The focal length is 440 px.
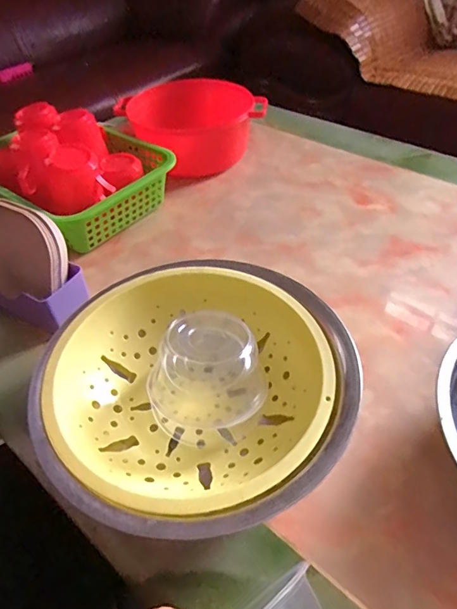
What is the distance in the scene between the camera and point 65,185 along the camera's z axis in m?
0.582

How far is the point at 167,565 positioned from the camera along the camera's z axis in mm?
349

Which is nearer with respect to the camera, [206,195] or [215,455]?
[215,455]

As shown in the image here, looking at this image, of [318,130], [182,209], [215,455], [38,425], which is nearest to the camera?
[38,425]

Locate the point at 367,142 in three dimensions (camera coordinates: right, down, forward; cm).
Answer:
(26.2, -30.6, 82.9)

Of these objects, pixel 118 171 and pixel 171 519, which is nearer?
pixel 171 519

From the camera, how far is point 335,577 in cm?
33.3

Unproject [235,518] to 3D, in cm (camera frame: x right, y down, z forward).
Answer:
(0.5, 14.9, 30.6)

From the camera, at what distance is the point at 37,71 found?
1577mm

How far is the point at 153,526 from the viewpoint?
0.986 ft

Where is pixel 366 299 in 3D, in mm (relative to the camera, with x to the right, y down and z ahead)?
(170, -7, 542)

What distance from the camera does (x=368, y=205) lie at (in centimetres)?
68.2

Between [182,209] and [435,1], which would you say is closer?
[182,209]

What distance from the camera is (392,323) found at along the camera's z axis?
51.0 centimetres

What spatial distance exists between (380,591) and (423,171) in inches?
25.48

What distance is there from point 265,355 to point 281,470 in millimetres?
154

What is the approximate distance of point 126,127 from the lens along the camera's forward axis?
2.609ft

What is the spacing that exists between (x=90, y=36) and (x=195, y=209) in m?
1.549

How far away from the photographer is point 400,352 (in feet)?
1.574

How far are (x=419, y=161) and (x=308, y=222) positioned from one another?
27.0 centimetres

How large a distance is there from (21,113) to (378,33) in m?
1.053

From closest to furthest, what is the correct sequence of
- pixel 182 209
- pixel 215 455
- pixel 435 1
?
1. pixel 215 455
2. pixel 182 209
3. pixel 435 1

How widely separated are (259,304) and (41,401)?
234 mm
